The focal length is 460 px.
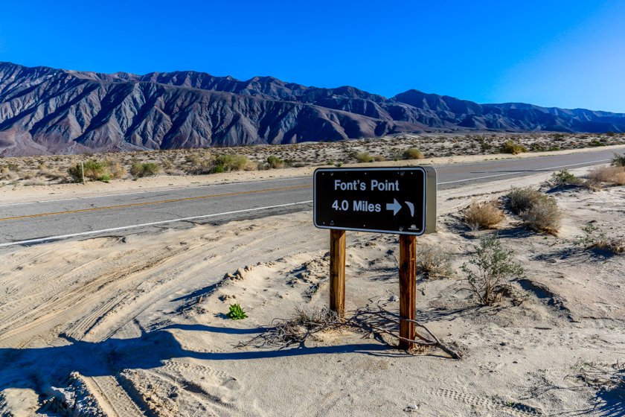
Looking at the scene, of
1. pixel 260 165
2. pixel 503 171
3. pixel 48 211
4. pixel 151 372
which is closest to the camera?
pixel 151 372

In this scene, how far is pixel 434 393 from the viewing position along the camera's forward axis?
3.31m

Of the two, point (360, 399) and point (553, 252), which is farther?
point (553, 252)

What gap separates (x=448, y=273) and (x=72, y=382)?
4.40 m

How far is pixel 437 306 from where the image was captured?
511 centimetres

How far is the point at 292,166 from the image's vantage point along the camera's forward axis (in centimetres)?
3142

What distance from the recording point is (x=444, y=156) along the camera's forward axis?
3953 centimetres

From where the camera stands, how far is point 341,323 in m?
4.30

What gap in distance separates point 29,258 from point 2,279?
98 cm

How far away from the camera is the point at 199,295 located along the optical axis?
5.41m

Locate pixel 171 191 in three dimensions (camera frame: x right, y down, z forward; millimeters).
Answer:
(-4970, -590, 16375)

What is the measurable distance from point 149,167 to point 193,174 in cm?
236

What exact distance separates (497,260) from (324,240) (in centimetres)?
355

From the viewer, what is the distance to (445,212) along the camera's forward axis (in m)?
10.2

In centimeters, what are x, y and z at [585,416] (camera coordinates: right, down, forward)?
(174, 132, 295)

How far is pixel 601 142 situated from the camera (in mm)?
57438

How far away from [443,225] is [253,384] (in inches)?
249

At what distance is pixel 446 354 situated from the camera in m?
3.91

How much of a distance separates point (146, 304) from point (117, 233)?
165 inches

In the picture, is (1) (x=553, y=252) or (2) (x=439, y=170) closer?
(1) (x=553, y=252)

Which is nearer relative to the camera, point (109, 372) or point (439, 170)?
point (109, 372)

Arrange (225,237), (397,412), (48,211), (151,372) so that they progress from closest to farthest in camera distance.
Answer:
(397,412)
(151,372)
(225,237)
(48,211)

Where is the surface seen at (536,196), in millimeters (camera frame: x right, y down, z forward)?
(4880, -268, 10141)
